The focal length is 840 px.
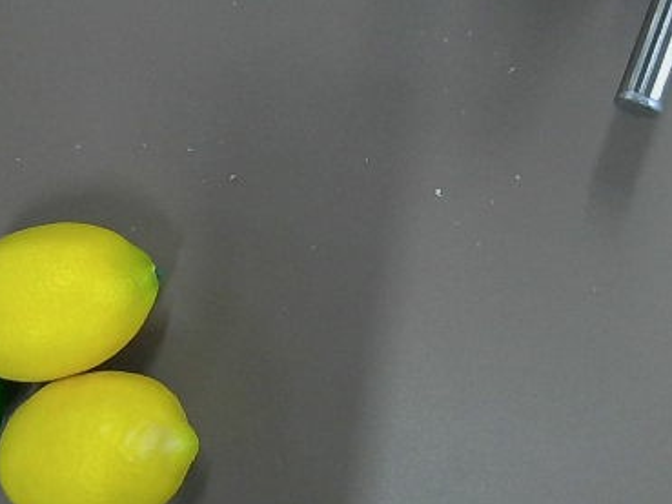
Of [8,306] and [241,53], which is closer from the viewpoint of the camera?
[8,306]

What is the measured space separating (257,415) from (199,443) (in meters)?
0.03

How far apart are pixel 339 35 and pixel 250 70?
0.04m

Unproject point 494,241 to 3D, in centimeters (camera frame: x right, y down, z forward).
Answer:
(7.2, -0.5, 38.2)

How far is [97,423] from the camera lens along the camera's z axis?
358 mm

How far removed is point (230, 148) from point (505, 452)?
189mm

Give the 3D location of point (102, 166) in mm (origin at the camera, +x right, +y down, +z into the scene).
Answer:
(-112, -41, 411)

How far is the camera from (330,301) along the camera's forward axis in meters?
0.40

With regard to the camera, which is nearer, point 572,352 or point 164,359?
point 572,352

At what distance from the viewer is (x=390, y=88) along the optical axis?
0.39m

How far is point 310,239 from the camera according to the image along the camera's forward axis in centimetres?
39.6

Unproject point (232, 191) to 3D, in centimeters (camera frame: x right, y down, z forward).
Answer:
(-4.9, -2.9, 40.1)

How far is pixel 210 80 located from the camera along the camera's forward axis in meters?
0.40

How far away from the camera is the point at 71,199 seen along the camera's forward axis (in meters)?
0.41

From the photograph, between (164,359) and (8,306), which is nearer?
(8,306)

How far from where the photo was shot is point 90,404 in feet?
1.19

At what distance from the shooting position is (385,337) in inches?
15.44

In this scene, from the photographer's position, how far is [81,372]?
378mm

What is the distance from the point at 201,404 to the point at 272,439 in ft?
0.12

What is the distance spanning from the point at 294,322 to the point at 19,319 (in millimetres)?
118
